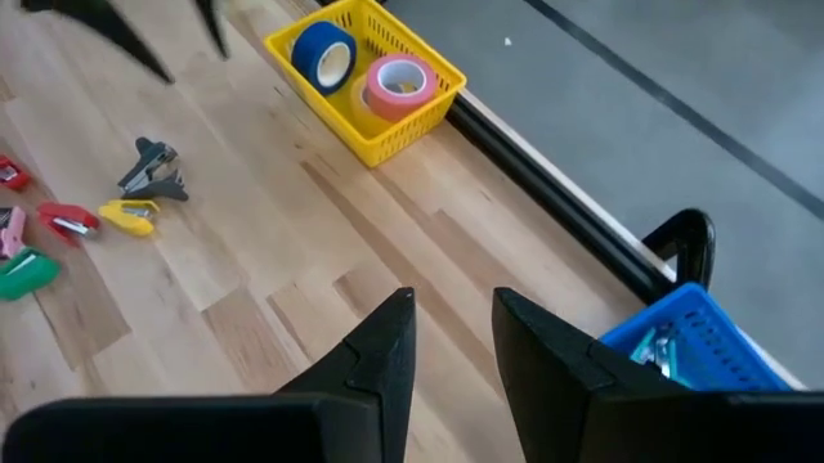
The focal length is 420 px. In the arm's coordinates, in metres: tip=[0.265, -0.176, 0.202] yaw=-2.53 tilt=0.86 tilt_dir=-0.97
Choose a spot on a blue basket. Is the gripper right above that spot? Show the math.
Blue basket: pixel (690, 346)
Going straight down, the gripper lands at: (430, 400)
Error right in the image ≈ 0.190 m
Error up in the image ≈ 0.035 m
Image right, in the arm's axes = (cos(yaw), sin(yaw)) = (cos(-2.53), sin(-2.53)) = (-0.819, -0.574)
Image up, in the arm's axes = (-sin(yaw), cos(yaw)) = (0.574, -0.819)
Move = error right · image right + error up · image up = 0.190 · (-0.819, -0.574) + 0.035 · (0.574, -0.819) = (-0.136, -0.138) m
Goal = tip + move = (0.265, -0.176) + (-0.136, -0.138) = (0.129, -0.314) m
Length of the move = √((-0.136)² + (-0.138)²) = 0.194 m
Lined up (within 0.02 m)? 0.194 ≥ 0.02, so no
